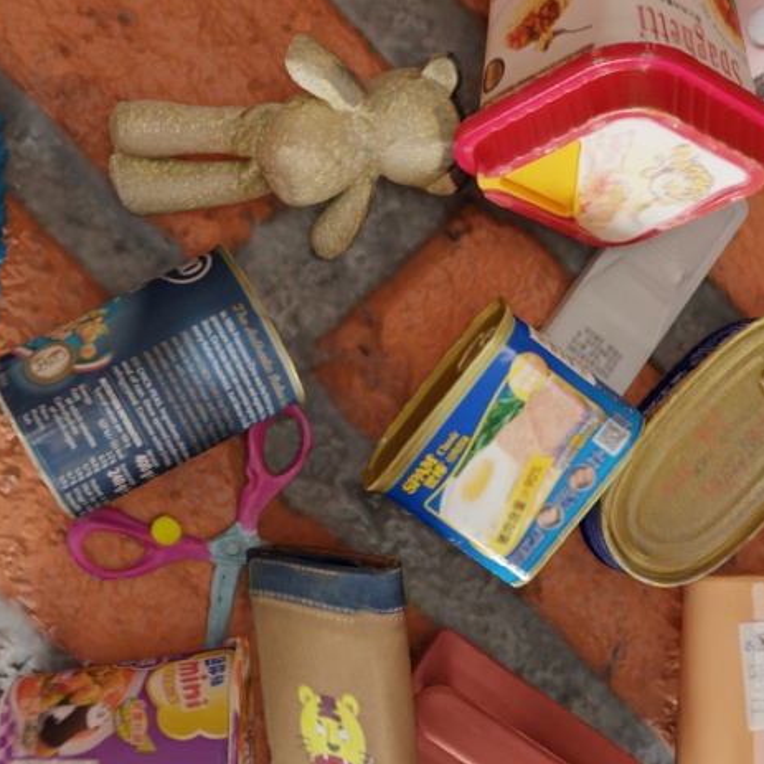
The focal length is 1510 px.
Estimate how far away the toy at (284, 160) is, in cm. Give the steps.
Endpoints: (109, 124), (460, 174)
True size ≈ 15.4 cm
Size in the image = sqrt((460 - 109)^2 + (174 - 124)^2) = 355 px
Distance from the camera = focal length * true size / size in the image = 1510 * 15.4 / 355 = 65.5 cm
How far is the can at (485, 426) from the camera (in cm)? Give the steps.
Endpoints: (571, 362), (437, 532)
True size ≈ 9.6 cm
Size in the image = sqrt((571 - 437)^2 + (532 - 362)^2) = 216 px
Distance from the camera = focal length * true size / size in the image = 1510 * 9.6 / 216 = 67.1 cm
